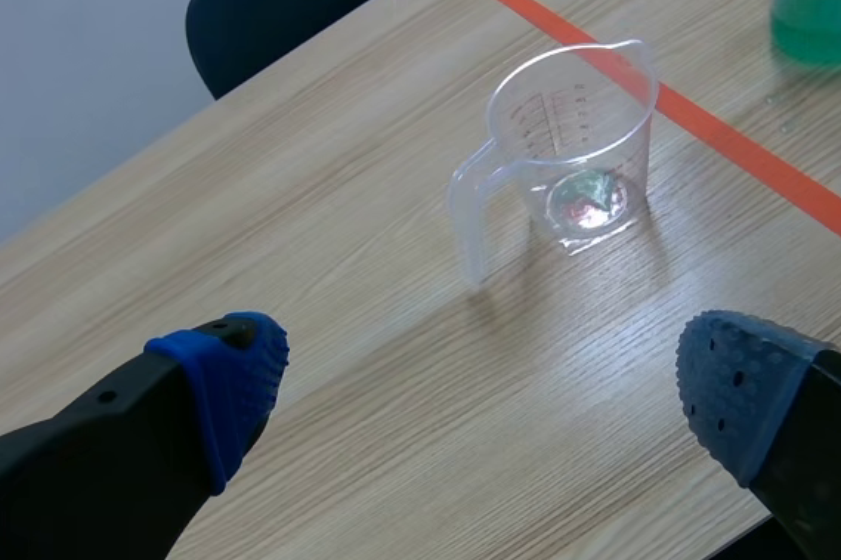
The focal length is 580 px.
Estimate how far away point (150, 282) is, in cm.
49.6
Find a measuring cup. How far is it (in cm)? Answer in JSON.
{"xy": [571, 111], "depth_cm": 36.5}
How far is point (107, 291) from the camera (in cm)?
51.0
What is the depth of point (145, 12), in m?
0.868
